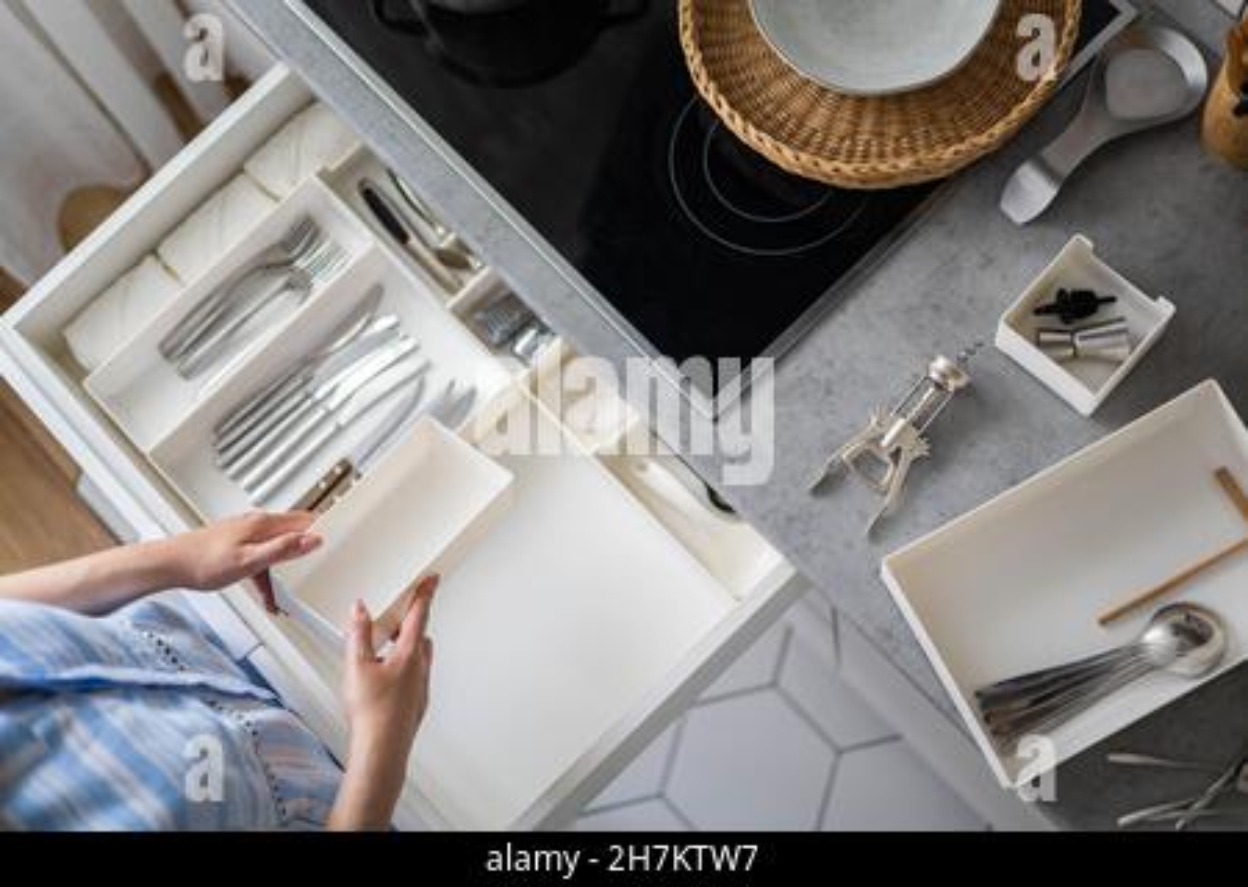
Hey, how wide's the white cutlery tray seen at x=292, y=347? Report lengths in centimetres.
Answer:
12.5 centimetres or so.
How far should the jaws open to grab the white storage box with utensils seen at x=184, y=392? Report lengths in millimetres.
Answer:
It measures about 86 millimetres.
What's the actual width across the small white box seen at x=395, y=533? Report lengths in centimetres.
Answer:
Probably around 10.5 centimetres.
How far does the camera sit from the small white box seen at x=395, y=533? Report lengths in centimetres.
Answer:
The depth is 213.2 centimetres.
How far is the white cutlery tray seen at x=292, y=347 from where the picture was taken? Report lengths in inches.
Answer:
85.9 inches or so.
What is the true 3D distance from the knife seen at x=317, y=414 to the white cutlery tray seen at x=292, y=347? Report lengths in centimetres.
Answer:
approx 6.8 centimetres
